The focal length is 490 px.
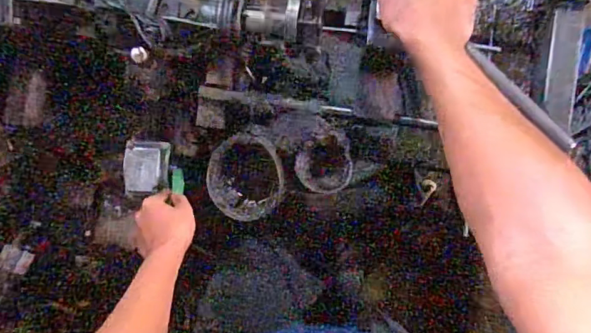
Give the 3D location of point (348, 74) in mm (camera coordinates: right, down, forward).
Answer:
(75, -131, 692)

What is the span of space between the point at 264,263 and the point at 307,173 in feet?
0.483

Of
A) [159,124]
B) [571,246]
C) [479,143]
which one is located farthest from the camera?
[159,124]

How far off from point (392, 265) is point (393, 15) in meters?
0.376

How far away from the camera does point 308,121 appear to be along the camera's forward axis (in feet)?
2.347

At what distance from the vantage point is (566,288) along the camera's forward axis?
0.276 meters

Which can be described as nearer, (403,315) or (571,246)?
(571,246)

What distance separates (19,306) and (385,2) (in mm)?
918

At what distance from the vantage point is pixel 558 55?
0.669 meters

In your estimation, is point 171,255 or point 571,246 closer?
point 571,246

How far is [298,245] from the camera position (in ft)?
2.389

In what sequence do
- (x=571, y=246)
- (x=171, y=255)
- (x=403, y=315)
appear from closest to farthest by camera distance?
(x=571, y=246) < (x=171, y=255) < (x=403, y=315)

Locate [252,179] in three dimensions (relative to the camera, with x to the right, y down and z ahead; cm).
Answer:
(-6.5, 2.0, 73.3)

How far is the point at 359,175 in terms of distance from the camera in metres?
0.723

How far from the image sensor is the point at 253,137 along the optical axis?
2.371 ft

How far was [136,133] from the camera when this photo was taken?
76.8 centimetres

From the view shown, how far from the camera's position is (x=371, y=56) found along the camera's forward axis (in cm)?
68.0

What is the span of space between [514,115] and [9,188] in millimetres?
864

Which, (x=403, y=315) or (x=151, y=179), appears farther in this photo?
(x=151, y=179)

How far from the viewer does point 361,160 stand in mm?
720

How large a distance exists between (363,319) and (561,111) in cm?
40.0

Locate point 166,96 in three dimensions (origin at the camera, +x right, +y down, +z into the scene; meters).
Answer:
(-0.195, -0.106, 0.736)

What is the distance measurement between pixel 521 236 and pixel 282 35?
458 millimetres
